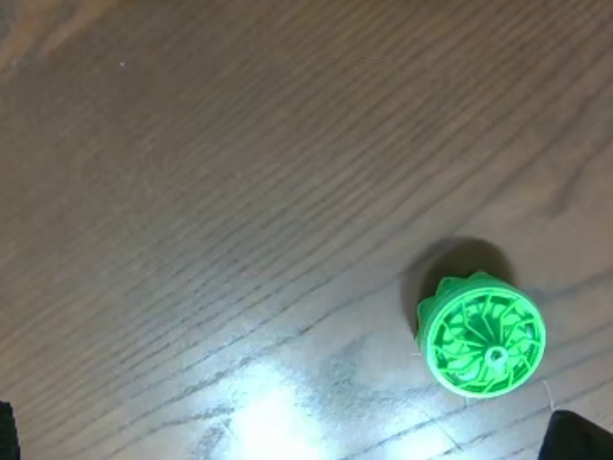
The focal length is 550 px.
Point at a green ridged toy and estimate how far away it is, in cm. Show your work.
Pixel: (480, 318)
Opposite edges: (417, 334), (544, 334)
Size in the image = 544 − 417 = 127 px
Physical size ≈ 5.3 cm
Depth = focal length × physical size ÷ size in the image = 550 × 5.3 ÷ 127 = 23.0 cm
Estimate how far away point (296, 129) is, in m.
0.23
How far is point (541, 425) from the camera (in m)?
0.27
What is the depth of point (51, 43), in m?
0.23
